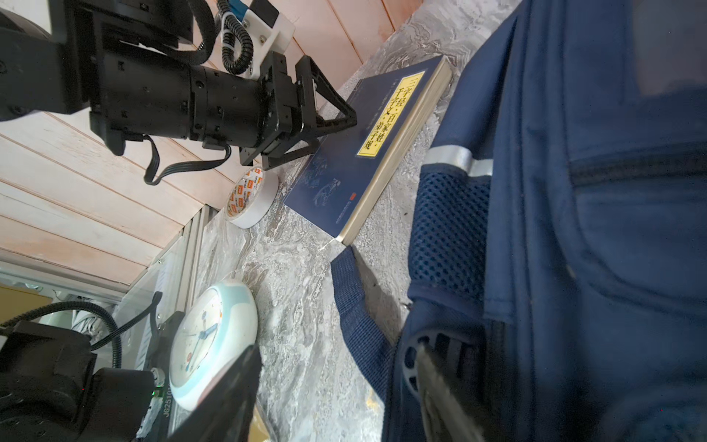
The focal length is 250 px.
**Question:** Please report the left/right offset of the loose strap at [355, 313] from the gripper. Reply in plain English.
**Answer:** 15 mm right.

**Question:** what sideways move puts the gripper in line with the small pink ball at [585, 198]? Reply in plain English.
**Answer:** I can't tell, because I don't see any small pink ball.

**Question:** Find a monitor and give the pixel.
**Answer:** I'd need a view that shows the monitor, and this one doesn't.

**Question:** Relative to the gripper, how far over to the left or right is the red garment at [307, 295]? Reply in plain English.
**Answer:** I don't see any red garment in this image.

